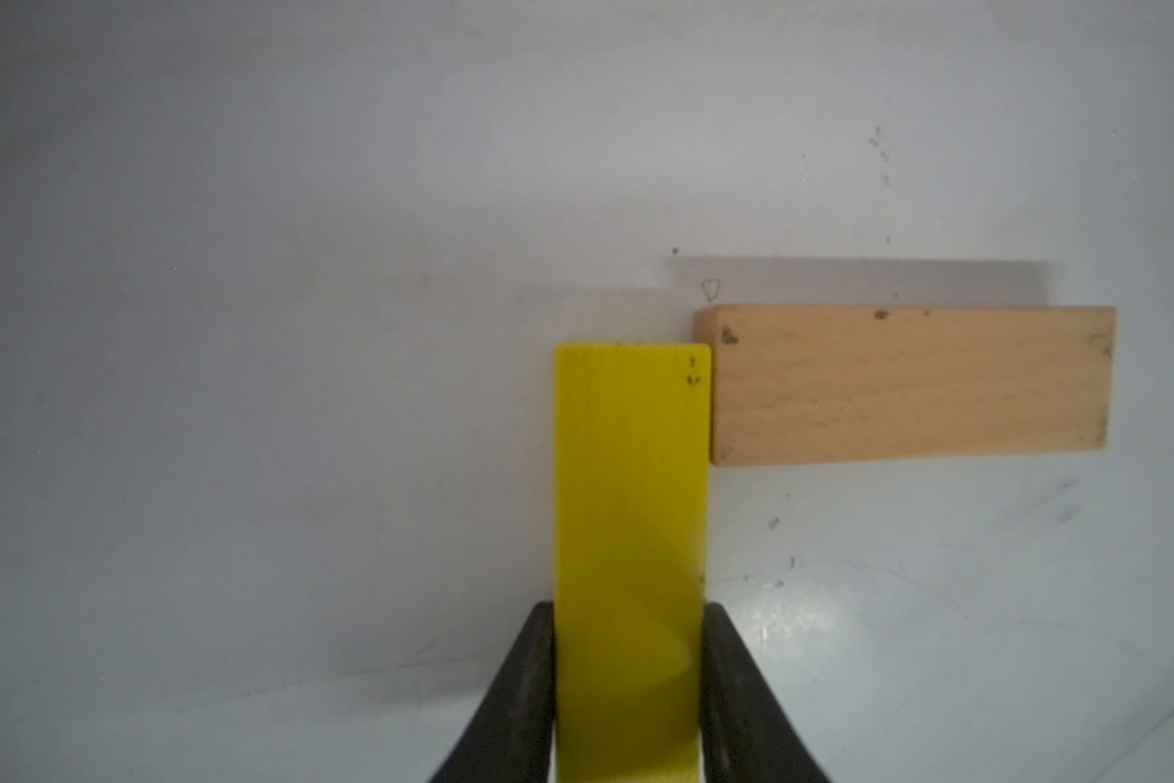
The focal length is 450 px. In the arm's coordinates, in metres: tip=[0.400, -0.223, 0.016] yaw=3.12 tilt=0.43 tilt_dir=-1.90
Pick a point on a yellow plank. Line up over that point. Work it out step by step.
Yellow plank: at (629, 473)
Going straight down, the gripper lands at: (629, 631)
Gap right in the image ≈ -0.002 m
Gap up in the image ≈ 0.036 m
Image right, in the arm's axes = (cos(yaw), sin(yaw)) = (cos(3.12), sin(3.12)) = (-1.000, 0.022)
Image up, in the arm's axes = (-sin(yaw), cos(yaw)) = (-0.022, -1.000)
Move = gap right × image right + gap up × image up = -0.002 × (-1.000, 0.022) + 0.036 × (-0.022, -1.000) = (0.001, -0.036) m
Target = tip + move = (0.400, -0.223) + (0.001, -0.036) = (0.401, -0.259) m
Length of the move = √(0.001² + (-0.036)²) = 0.036 m
Lined up before the move (within 0.02 m)? 0.036 ≥ 0.02, so no
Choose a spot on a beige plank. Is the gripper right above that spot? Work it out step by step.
Beige plank: at (907, 387)
Going straight down, the gripper lands at: (629, 631)
Gap right in the image ≈ 0.054 m
Gap up in the image ≈ 0.049 m
Image right, in the arm's axes = (cos(yaw), sin(yaw)) = (cos(3.12), sin(3.12)) = (-1.000, 0.022)
Image up, in the arm's axes = (-sin(yaw), cos(yaw)) = (-0.022, -1.000)
Move = gap right × image right + gap up × image up = 0.054 × (-1.000, 0.022) + 0.049 × (-0.022, -1.000) = (-0.055, -0.048) m
Target = tip + move = (0.400, -0.223) + (-0.055, -0.048) = (0.345, -0.271) m
Length of the move = √((-0.055)² + (-0.048)²) = 0.073 m
Lined up (within 0.02 m)? 0.073 ≥ 0.02, so no
